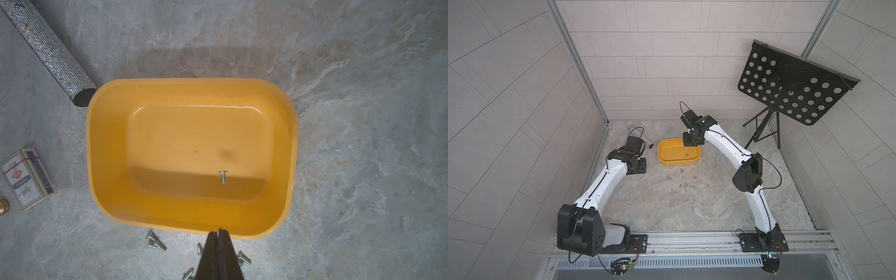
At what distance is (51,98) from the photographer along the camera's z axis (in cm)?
27.6

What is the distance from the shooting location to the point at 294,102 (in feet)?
0.712

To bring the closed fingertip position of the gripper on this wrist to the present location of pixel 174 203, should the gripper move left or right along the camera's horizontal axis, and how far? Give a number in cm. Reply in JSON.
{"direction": "left", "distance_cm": 6.5}

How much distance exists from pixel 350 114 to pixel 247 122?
13.4cm

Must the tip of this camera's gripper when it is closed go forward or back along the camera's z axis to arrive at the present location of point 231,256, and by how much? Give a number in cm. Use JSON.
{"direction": "back", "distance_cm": 2.3}

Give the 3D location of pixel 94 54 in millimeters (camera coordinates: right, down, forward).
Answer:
(-198, -142, 255)

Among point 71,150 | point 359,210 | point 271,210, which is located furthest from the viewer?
point 71,150

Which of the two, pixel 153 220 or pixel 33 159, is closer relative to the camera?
pixel 153 220

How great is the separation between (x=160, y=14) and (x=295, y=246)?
0.380 m

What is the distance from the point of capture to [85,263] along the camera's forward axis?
29.9cm

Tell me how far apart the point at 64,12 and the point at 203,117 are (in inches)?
11.09

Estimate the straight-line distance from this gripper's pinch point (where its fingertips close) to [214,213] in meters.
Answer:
0.129

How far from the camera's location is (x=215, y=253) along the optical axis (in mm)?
74

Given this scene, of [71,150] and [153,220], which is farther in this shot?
[71,150]

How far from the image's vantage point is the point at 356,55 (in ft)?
0.660

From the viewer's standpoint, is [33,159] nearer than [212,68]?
No

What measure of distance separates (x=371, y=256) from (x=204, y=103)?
1.021 feet

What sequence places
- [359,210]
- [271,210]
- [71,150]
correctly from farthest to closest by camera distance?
[71,150], [359,210], [271,210]

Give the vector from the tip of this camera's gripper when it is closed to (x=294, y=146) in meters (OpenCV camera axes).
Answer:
(0.078, -0.052, 0.065)

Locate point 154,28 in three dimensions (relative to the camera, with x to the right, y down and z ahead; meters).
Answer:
(-0.094, -0.167, 0.236)

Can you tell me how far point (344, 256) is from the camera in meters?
0.227

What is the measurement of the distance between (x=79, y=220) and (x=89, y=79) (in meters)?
0.240

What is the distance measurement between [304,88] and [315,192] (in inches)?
5.40

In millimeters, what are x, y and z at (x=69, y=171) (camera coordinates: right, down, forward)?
(-271, 40, 288)

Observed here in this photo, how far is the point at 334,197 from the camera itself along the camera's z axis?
0.221 meters

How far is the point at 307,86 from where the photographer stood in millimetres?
213

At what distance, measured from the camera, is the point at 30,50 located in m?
0.273
